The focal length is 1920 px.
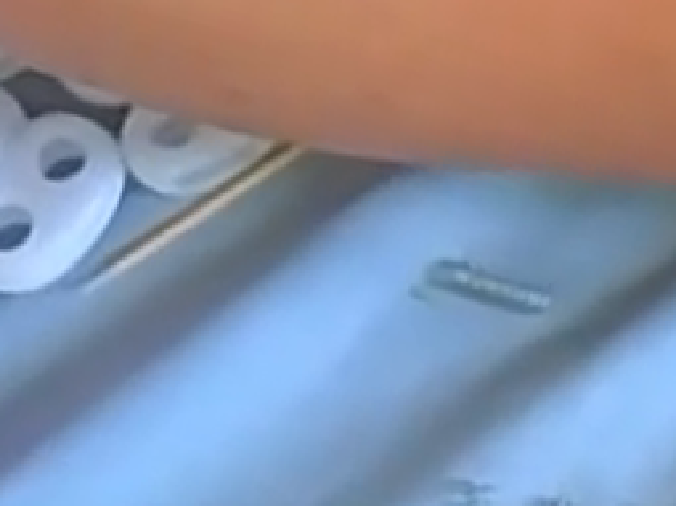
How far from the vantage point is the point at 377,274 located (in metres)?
0.22

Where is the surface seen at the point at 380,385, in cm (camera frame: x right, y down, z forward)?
(0.5, 1.5, 21.8)

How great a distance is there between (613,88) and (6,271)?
8.0cm

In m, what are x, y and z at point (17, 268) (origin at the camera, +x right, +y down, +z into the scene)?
(-0.036, 0.002, 0.217)

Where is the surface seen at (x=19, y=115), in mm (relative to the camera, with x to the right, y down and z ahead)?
(-36, -16, 220)

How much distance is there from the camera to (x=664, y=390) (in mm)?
213

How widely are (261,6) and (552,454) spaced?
0.07m

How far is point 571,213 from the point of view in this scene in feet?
0.73

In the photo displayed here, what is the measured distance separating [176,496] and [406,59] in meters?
0.07

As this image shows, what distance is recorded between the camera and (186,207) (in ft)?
0.73

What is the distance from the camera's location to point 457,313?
21.9 centimetres

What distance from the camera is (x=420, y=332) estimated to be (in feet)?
0.72

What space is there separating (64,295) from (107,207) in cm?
1.1

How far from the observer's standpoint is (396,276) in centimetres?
21.9

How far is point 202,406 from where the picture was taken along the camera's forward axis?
213 mm

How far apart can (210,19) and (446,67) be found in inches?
0.82

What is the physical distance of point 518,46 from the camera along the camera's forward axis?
0.17 m
